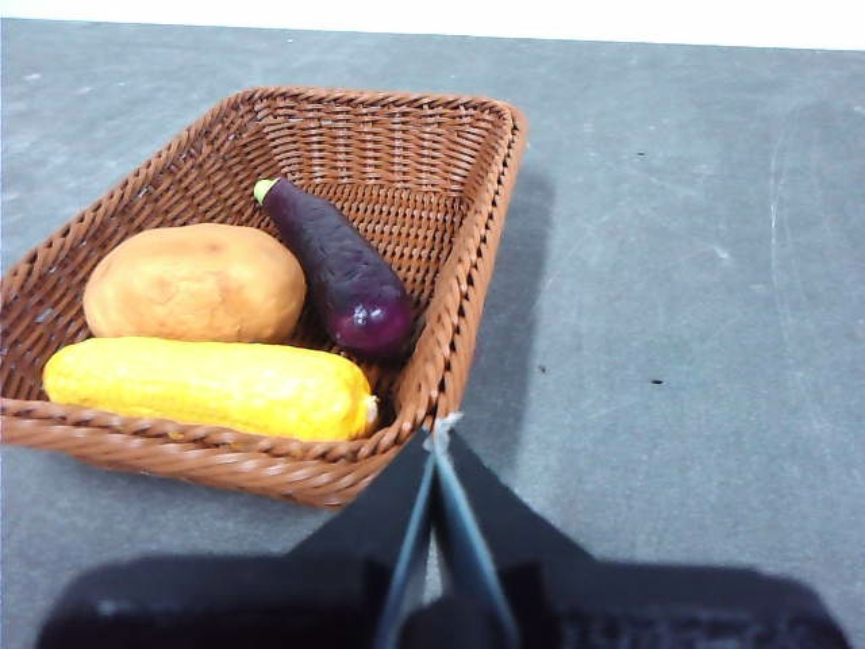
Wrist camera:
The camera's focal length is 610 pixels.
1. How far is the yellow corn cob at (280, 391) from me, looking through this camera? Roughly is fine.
0.21 m.
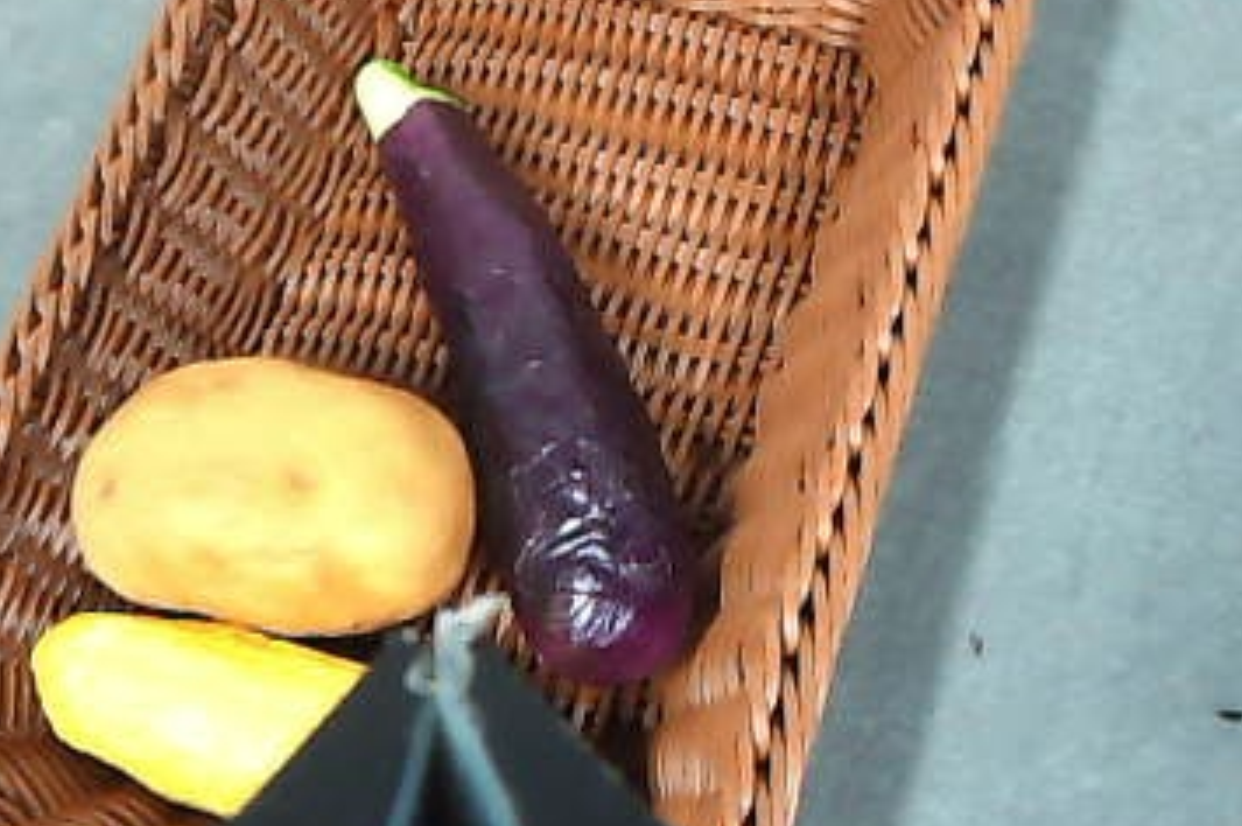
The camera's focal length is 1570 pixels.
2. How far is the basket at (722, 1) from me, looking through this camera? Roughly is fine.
0.41 m.
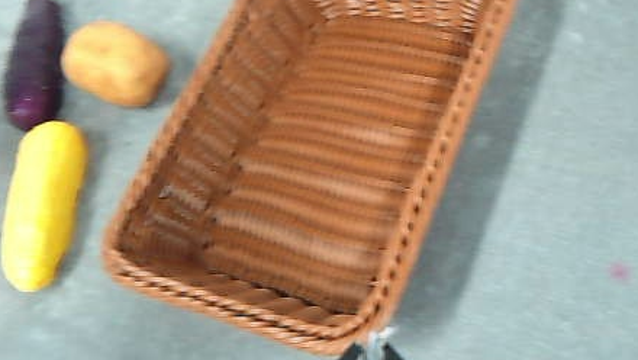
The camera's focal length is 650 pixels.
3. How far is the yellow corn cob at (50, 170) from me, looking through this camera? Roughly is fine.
0.48 m.
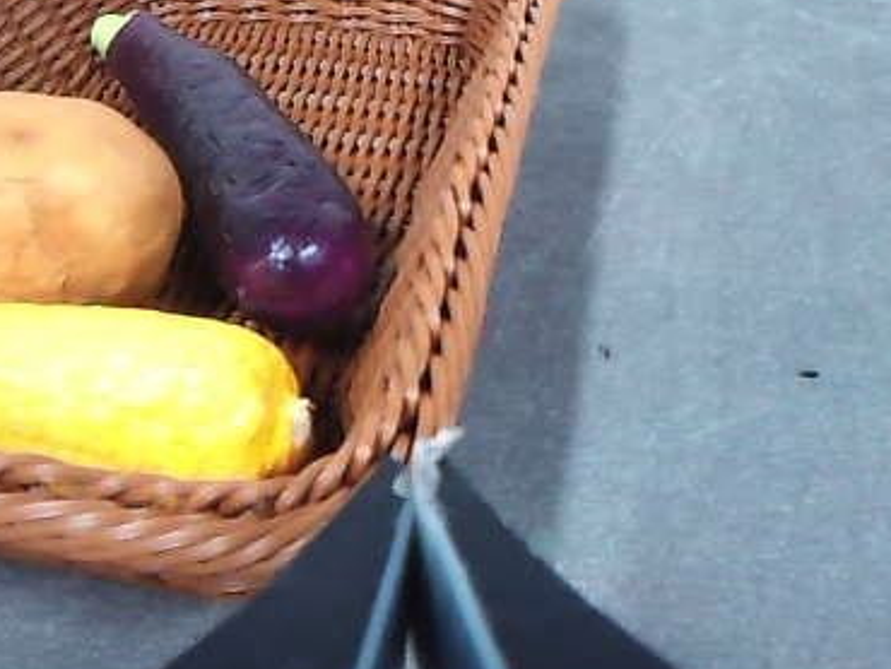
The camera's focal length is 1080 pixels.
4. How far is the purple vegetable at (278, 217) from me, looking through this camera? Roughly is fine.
0.25 m.
